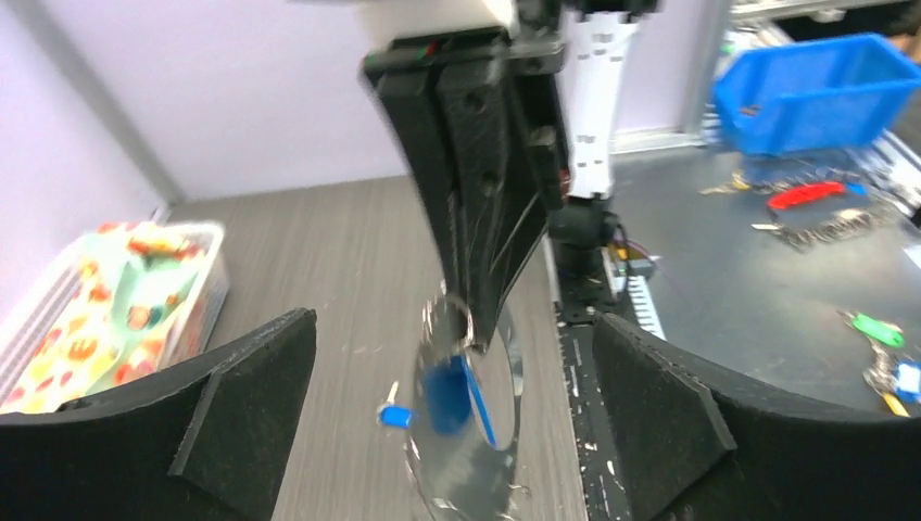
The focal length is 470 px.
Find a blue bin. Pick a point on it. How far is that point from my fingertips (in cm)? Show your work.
Where the fingertips would meet: at (452, 319), depth ≈ 14.9 cm
Blue bin: at (814, 94), depth ≈ 68.3 cm
Ahead = object depth − fingertip depth = 68.3 − 14.9 = 53.4 cm
Right of the fingertips ≈ 52.4 cm
Down from the fingertips ≈ -26.6 cm
Distance = √(ahead² + right² + down²) = √(53.4² + 52.4² + (-26.6)²) = 79.4 cm
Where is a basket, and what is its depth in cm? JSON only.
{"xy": [24, 330], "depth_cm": 63.3}
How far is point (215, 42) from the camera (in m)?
0.742
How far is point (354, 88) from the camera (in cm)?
79.7
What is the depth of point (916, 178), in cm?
68.5
